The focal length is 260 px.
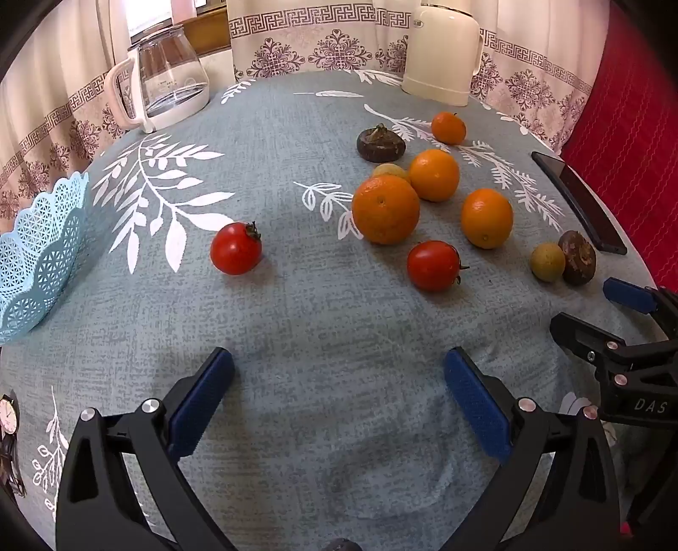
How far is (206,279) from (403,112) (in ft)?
1.006

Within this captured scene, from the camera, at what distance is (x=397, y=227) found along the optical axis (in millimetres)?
136

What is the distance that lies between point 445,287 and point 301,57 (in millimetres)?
626

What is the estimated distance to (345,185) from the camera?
0.187 metres

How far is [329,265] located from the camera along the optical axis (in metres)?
0.143

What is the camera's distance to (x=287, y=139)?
9.32 inches

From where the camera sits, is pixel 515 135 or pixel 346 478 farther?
pixel 515 135

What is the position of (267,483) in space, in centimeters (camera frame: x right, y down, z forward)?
(-2.8, 8.3, 7.9)

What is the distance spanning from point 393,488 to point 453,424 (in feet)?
0.122

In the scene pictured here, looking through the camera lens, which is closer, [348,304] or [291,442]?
[291,442]

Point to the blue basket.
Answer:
[34,254]

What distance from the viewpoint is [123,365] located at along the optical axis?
102 mm

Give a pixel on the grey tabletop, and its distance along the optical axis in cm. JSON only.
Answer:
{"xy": [297, 136], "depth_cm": 24.0}

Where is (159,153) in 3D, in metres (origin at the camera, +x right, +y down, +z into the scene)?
(-0.224, -0.158, 0.247)

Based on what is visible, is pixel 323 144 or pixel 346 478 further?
pixel 323 144

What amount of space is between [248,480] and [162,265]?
13.7 centimetres

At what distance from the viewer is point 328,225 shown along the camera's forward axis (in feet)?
0.532

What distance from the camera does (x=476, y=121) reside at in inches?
11.43

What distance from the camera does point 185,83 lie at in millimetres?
328
